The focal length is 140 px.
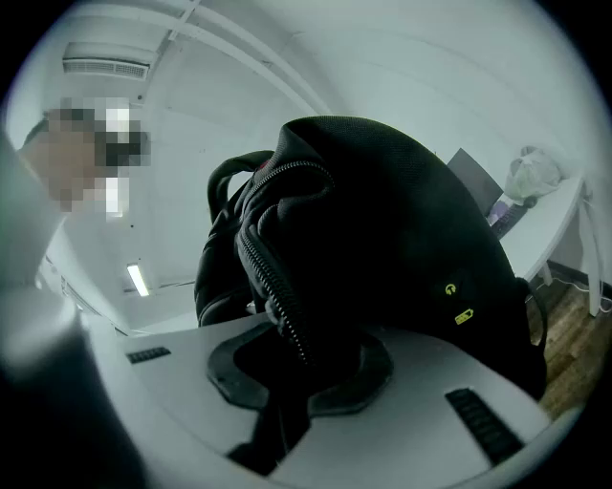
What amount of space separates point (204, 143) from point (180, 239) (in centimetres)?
196.7

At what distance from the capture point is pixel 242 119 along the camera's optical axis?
154.1 centimetres

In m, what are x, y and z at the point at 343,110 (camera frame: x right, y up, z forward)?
(0.578, 2.021, 1.718)

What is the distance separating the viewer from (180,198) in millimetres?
1844

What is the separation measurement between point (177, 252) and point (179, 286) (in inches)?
41.22

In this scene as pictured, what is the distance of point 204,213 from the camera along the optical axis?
2370mm

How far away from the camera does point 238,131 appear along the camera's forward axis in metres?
1.648

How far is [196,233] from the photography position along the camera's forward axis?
2583mm

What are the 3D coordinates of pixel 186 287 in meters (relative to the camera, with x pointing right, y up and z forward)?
(-3.075, -1.165, 3.027)

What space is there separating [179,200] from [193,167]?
0.620 meters

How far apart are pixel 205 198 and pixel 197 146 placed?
91.5 centimetres

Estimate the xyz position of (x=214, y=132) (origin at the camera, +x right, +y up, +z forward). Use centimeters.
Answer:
(-122.0, 147.2, 146.2)

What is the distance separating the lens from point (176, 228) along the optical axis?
2181mm

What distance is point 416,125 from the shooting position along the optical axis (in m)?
0.920

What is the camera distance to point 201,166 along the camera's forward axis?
1720mm

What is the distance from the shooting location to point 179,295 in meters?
2.798

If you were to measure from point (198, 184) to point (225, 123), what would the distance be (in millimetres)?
1025
